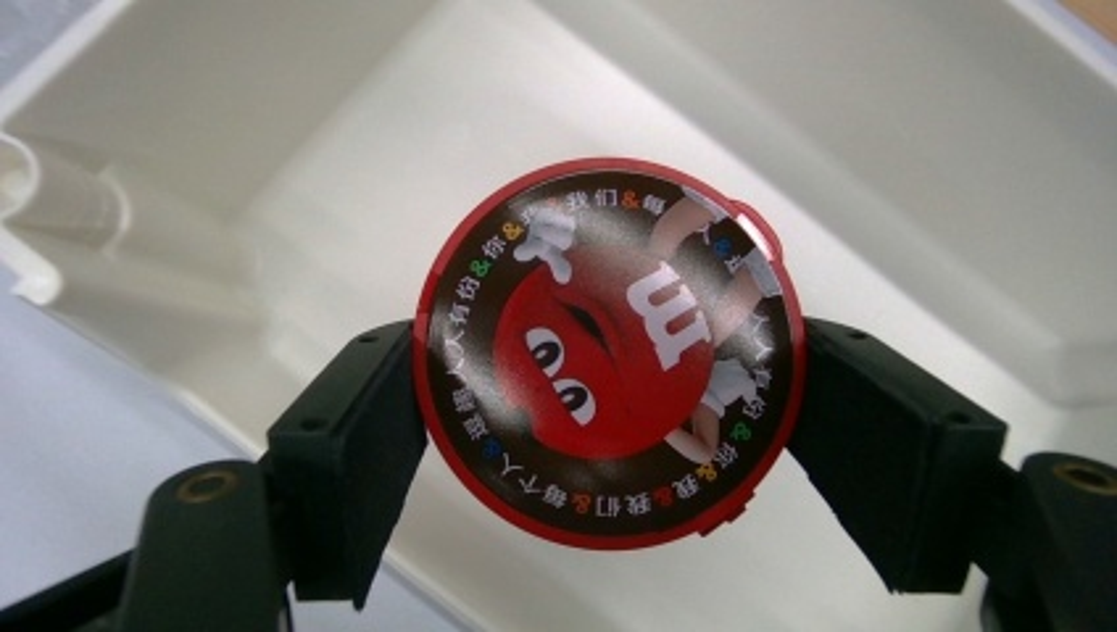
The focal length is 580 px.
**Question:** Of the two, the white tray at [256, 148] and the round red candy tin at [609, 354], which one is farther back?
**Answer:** The white tray is more distant.

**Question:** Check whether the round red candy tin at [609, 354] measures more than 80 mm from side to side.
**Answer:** no

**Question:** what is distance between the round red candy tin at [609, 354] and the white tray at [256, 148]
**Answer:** Around 14.5 cm, point to point.

